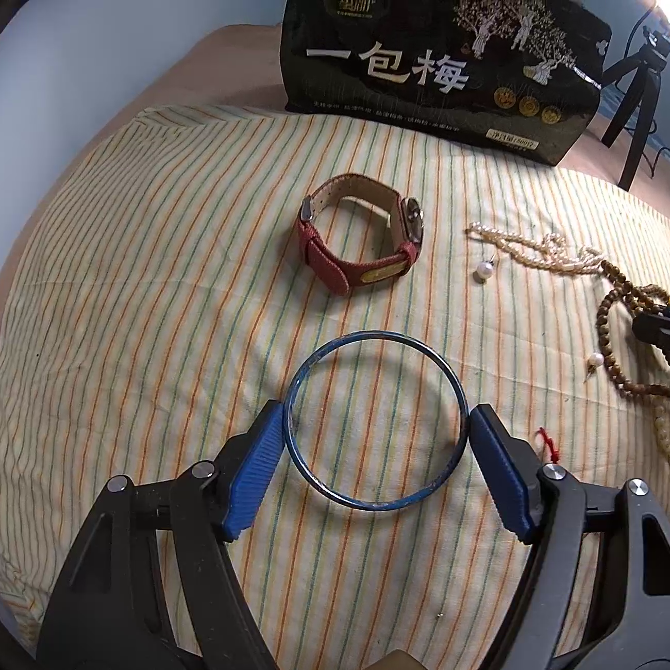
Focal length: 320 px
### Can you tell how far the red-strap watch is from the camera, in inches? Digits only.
5.1

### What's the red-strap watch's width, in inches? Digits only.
2.3

